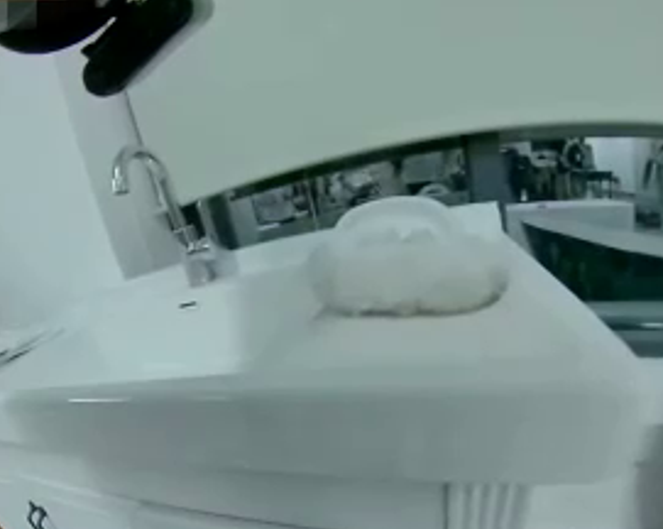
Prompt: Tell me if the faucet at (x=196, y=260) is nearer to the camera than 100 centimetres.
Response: yes

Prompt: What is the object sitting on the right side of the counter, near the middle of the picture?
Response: A fluffy white object

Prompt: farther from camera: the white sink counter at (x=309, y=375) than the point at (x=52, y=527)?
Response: no

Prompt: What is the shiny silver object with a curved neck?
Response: A faucet

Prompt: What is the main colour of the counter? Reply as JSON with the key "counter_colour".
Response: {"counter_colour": "white"}

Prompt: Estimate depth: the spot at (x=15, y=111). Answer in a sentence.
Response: The spot at (x=15, y=111) is at a depth of 76.8 centimetres.

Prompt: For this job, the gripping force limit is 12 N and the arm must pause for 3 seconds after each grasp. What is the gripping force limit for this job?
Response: The gripping force limit is 12 N.

